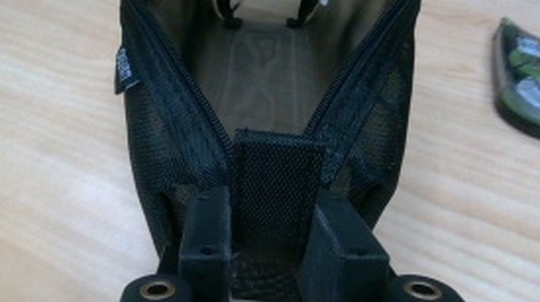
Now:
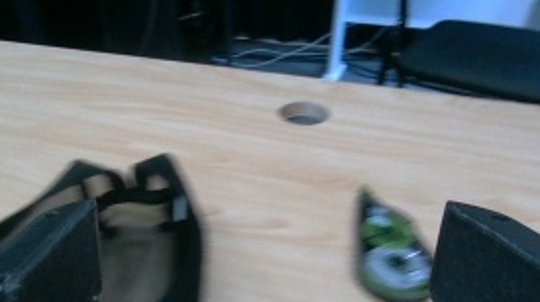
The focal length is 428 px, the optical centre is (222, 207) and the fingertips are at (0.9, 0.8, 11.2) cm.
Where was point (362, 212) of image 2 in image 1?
[505, 43]
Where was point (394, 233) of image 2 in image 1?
out of view
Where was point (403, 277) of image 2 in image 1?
out of view
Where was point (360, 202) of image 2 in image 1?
[503, 33]
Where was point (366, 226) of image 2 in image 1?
[513, 55]
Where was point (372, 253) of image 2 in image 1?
[521, 83]
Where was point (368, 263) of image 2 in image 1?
[518, 92]
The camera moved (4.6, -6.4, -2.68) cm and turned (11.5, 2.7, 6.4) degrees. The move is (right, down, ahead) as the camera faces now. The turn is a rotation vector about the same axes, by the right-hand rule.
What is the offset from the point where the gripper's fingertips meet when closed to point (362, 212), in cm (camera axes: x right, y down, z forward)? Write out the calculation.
In image 1: (505, 43)
Lens distortion: small
Without the rotation = (505, 43) rotated by (-11.5, -2.7, -6.4) degrees = (448, 112)
Shift in y = 112 - 212 = -100 px
Pixels from centre = 112 - 207 = -95 px
Depth = (focal length * move down - pixels from centre * move ahead) / shift = (428 * (-6.4) - (-95) * (-2.68)) / (-100) = (-2739.2 - 254.6) / (-100) = -2993.8 / (-100) = 29.9 cm
Right of the camera = (x - centre x) * depth / focal length = (362 - 222) * 29.9 / 428 = 9.8 cm
Down from the camera = (y - centre y) * depth / focal length = (212 - 207) * 29.9 / 428 = 0.3 cm
From the fingertips = (right, down, depth) - fingertips = (9.8, 0.3, 29.9) - (0.9, 0.8, 11.2) = (8.9, -0.5, 18.7) cm
If I closed now, would that point be between the fingertips? no
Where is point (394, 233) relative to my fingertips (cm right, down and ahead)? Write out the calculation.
In image 1: out of view, so can't triangulate
Depth by eye ≈ 27.1 cm
Right of the camera = (x - centre x) * depth / focal length = (394 - 222) * 27.1 / 428 = 10.9 cm
Down from the camera = (y - centre y) * depth / focal length = (233 - 207) * 27.1 / 428 = 1.6 cm
From the fingertips = (right, down, depth) - fingertips = (10.9, 1.6, 27.1) - (0.9, 0.8, 11.2) = (10.0, 0.8, 15.9) cm
If I closed now, would that point be between the fingertips? no
